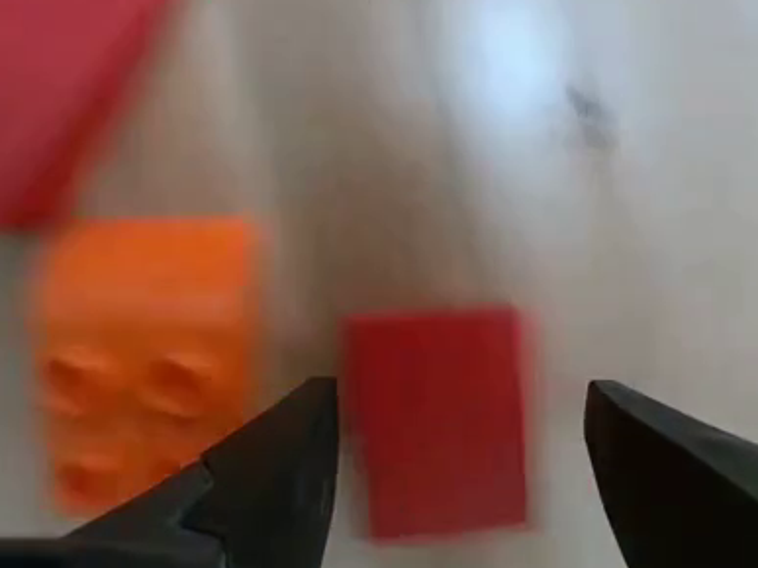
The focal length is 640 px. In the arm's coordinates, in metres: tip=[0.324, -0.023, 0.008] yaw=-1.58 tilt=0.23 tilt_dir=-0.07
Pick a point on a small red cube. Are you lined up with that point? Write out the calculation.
Small red cube: pixel (435, 418)
Where the gripper would land: (471, 405)
Gap right in the image: about -0.006 m
Gap up in the image: about -0.001 m
Image right, in the arm's axes = (cos(yaw), sin(yaw)) = (cos(-1.58), sin(-1.58)) = (-0.009, -1.000)
Image up, in the arm's axes = (-sin(yaw), cos(yaw)) = (1.000, -0.009)
Move = gap right * image right + gap up * image up = -0.006 * (-0.009, -1.000) + (-0.001) * (1.000, -0.009) = (-0.001, 0.006) m
New position = tip + move = (0.324, -0.023) + (-0.001, 0.006) = (0.323, -0.017) m
Distance to move = sqrt((-0.001)^2 + 0.006^2) = 0.006 m
Lined up (within 0.02 m)? 0.006 < 0.02, so yes
